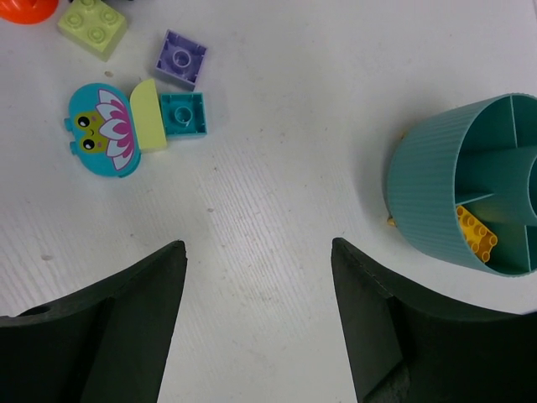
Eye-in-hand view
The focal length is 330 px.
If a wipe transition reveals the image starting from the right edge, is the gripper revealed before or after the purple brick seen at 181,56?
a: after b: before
b
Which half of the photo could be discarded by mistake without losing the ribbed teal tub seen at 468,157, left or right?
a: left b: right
a
